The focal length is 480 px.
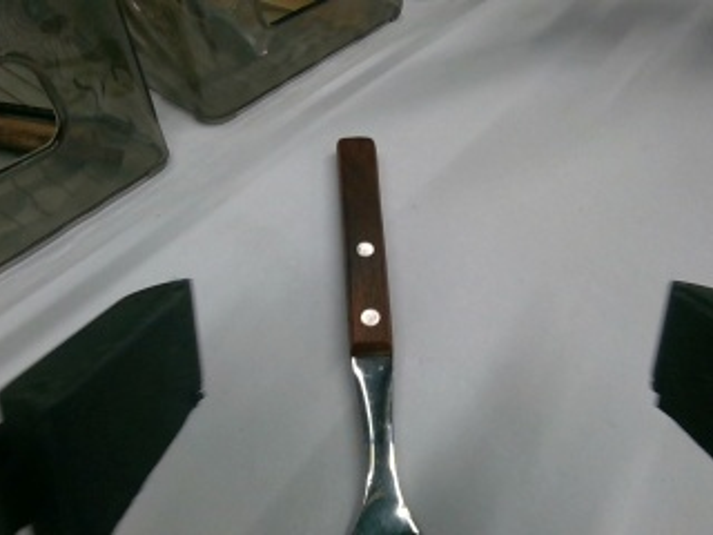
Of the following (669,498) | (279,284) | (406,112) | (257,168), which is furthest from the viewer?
(406,112)

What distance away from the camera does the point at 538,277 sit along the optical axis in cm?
17.2

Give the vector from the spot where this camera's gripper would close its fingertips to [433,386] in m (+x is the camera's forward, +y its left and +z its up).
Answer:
(0.034, -0.007, -0.030)

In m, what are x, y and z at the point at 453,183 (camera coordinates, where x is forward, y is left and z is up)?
(0.200, -0.041, 0.035)

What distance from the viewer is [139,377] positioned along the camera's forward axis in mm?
73

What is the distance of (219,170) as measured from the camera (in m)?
0.201

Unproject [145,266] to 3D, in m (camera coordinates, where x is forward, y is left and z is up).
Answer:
(0.171, 0.073, 0.000)

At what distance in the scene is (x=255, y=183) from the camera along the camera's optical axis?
0.645 feet

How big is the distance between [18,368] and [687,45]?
0.369 m

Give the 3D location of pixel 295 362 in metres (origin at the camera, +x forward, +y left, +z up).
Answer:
(0.149, 0.019, -0.029)

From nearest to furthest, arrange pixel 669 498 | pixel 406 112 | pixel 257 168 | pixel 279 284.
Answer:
pixel 669 498 → pixel 279 284 → pixel 257 168 → pixel 406 112

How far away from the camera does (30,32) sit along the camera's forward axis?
0.449ft

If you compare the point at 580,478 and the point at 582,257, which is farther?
the point at 582,257

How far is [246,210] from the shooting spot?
7.37 inches

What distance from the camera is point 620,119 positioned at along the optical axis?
23.3 centimetres

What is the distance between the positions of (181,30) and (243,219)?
75 mm

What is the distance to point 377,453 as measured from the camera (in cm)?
13.2

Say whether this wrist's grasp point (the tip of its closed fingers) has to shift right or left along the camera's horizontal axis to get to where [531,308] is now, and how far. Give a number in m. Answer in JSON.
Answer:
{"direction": "right", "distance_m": 0.044}

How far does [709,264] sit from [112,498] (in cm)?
20.4

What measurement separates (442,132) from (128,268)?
0.469ft

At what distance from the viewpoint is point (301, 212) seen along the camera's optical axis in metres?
0.188

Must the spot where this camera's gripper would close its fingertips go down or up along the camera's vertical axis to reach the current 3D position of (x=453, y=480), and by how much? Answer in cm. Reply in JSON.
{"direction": "down", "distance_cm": 5.1}

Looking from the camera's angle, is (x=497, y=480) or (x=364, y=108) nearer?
(x=497, y=480)

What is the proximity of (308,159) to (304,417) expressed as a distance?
0.367ft

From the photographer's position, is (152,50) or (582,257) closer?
(582,257)

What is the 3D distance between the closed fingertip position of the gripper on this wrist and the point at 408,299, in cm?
5.3

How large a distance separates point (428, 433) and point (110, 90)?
150 mm
